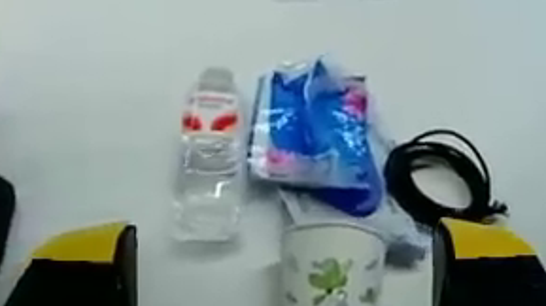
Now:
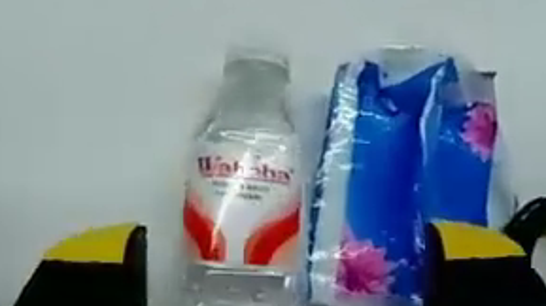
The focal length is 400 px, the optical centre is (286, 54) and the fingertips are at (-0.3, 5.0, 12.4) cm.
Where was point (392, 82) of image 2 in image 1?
[290, 80]
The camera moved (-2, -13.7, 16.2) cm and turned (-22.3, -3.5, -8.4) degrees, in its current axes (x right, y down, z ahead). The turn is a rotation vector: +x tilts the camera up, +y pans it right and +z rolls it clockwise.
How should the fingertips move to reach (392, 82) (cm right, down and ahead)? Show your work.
Same point in image 1: (290, 80)
Lens distortion: small
Without the rotation = (290, 80) rotated by (22.3, 3.5, 8.4) degrees = (323, -78)
Parallax in y = -78 − 82 = -160 px
Pixels from centre = -78 − 54 = -132 px
Depth = (focal length × move down − pixels from centre × move ahead) / parallax = (400 × (-13.7) − (-132) × 16.2) / (-160) = (-5480 − (-2138.4)) / (-160) = -3341.6 / (-160) = 20.9 cm
Right of the camera ≈ 5.7 cm
Down from the camera ≈ 1.5 cm
From the fingertips = (right, down, depth) − fingertips = (5.7, 1.5, 20.9) − (-0.3, 5.0, 12.4) = (6.0, -3.5, 8.5) cm
Is that point where the fingertips would close? no
